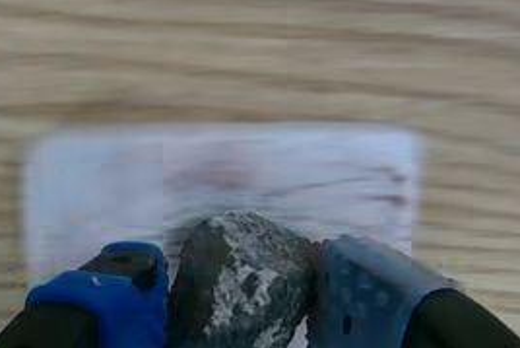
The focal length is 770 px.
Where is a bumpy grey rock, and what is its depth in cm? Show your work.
Pixel: (243, 290)
Edges: (174, 283), (311, 293)
Size in the image = sqrt((311 - 174)^2 + (293 - 283)^2) = 137 px
Physical size: about 2.3 cm
Distance from the camera = focal length * physical size / size in the image = 770 * 2.3 / 137 = 12.9 cm
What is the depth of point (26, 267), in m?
0.14
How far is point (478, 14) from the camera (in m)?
0.12
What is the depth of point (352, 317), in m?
0.12
